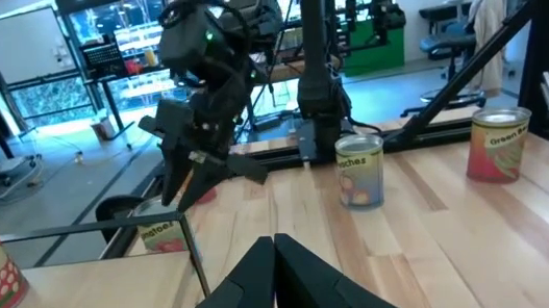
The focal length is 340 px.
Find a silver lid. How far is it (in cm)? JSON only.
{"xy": [359, 144], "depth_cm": 48.8}
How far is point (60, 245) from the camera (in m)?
2.258
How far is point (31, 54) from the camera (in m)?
4.049
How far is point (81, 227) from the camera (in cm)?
25.1
